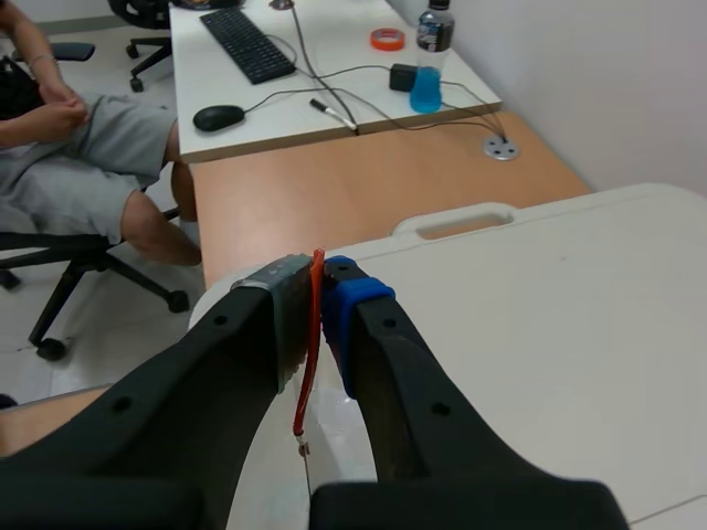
(1) Find the depth of the keyboard seen at (246,45). Give it in millimetres.
Solution: It's 1066 millimetres away.
(2) What's the range from the camera to the seated person seen at (76,166) in millimetres?
Solution: The camera is 976 millimetres from the seated person seen at (76,166).
(3) how far away is the point at (558,78) from the camera in this shot
Give it in millimetres.
Solution: Looks like 796 millimetres.
(4) Measured from the camera, is the point at (38,51) farther than the point at (506,343)?
Solution: yes
(5) Between the point at (453,424) and the keyboard seen at (246,45), what's the distance in millimetres?
Solution: Roughly 1188 millimetres.
(6) Looking at this photo, what's the depth of the point at (126,336) in millimetres?
Solution: 1318 millimetres.
(7) Could you check if the point at (453,424) is closer to the camera than 40 millimetres?
Solution: no
(8) I'm trying to figure out if the point at (190,64) or the point at (285,128) is closer to the camera. Which?
Solution: I'd say the point at (285,128).
